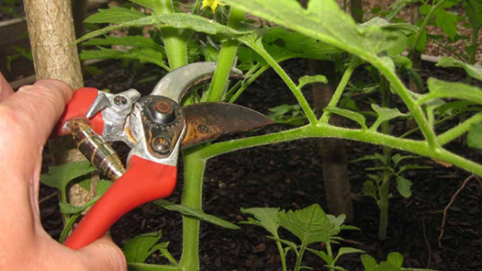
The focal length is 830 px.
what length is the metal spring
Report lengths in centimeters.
4.3 cm

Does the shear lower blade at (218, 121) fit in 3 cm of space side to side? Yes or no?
Yes

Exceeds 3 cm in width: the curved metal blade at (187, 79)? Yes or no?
No

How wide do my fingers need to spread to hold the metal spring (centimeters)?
1.4 cm

